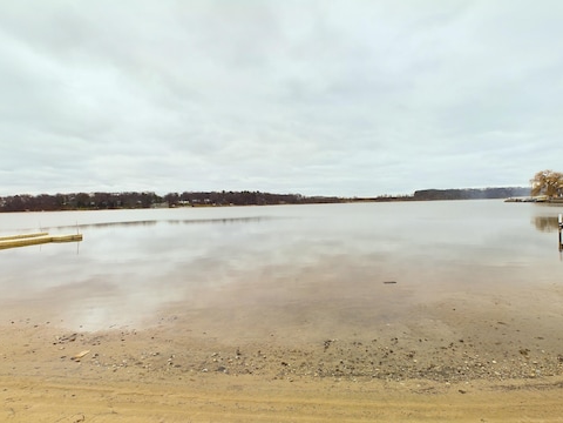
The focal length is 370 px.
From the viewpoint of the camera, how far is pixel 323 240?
2651 cm

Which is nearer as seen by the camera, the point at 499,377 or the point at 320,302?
the point at 499,377

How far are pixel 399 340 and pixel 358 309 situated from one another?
2258mm

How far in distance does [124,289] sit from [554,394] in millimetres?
11596

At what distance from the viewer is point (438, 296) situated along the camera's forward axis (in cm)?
1003

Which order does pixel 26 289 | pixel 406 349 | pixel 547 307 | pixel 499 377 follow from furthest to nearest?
pixel 26 289 > pixel 547 307 > pixel 406 349 > pixel 499 377

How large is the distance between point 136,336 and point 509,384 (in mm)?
6431

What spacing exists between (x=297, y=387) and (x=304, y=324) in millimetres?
3062

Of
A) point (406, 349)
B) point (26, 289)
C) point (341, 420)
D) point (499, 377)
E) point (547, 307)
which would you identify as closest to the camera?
point (341, 420)

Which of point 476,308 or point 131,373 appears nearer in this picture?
point 131,373

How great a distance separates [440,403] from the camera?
425 centimetres

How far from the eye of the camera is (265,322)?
8165mm

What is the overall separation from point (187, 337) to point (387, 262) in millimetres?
10932

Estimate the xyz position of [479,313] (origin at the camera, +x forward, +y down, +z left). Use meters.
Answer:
(8.29, 2.35, -4.55)

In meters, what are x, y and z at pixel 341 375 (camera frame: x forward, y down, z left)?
(5.21, 2.34, -0.87)

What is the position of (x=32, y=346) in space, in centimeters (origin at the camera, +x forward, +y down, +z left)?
(696, 248, 458)

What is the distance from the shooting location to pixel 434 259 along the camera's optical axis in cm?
1678

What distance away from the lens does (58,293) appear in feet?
39.6

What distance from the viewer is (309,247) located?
73.7 ft

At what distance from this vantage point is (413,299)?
32.2ft

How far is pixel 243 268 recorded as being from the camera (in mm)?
15775

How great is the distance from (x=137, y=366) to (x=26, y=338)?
3224 mm

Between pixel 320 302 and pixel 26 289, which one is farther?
pixel 26 289
